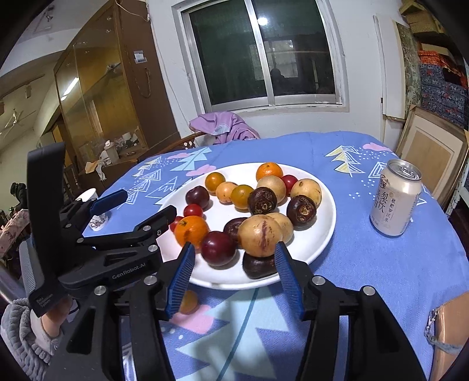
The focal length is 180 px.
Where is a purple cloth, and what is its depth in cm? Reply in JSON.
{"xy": [227, 126], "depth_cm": 102.8}
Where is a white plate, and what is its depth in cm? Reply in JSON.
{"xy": [307, 243], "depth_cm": 19.5}
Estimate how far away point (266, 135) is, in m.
1.310
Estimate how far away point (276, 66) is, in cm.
106.3
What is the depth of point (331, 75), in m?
0.976
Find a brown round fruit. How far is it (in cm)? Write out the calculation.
Position in the image: (259, 233)
Endpoints: (249, 253), (269, 217)
Apparent span = √((269 − 249)² + (253 − 217)²) = 41 px
True span ≈ 3.9 cm
Distance from the camera = focal length × true span / apparent span = 180 × 3.9 / 41 = 17.1 cm
